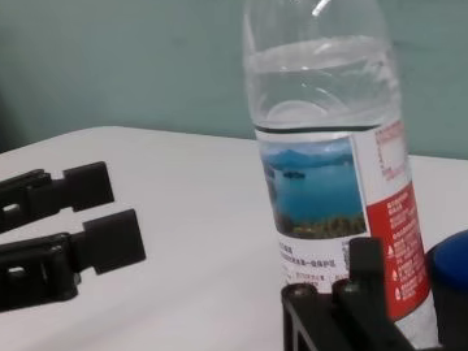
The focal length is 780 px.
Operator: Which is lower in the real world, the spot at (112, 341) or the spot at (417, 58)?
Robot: The spot at (112, 341).
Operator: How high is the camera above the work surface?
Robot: 20.3 cm.
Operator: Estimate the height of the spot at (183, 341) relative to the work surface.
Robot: 0.0 cm.
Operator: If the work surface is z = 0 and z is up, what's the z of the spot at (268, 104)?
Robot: 13.8 cm.
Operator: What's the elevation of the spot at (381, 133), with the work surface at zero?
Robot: 11.9 cm.
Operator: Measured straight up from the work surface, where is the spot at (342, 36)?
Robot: 16.0 cm.
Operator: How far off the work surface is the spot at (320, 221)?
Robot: 8.9 cm.
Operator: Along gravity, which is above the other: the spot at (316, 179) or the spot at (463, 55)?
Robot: The spot at (316, 179).
